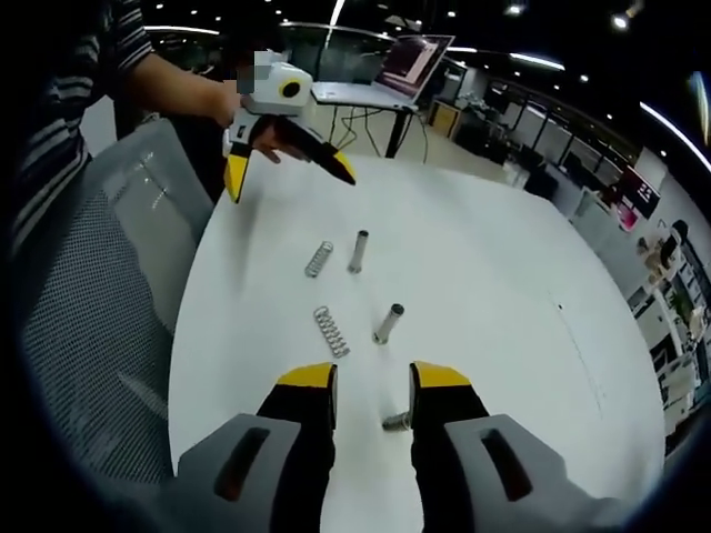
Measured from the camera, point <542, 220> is 626 mm away.
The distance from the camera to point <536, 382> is 220 mm.
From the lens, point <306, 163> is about 472 mm away.
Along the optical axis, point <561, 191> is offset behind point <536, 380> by 2667 mm.
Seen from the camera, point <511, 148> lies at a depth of 3843 mm.
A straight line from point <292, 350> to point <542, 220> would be 828 mm long.
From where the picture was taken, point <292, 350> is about 202 mm away.
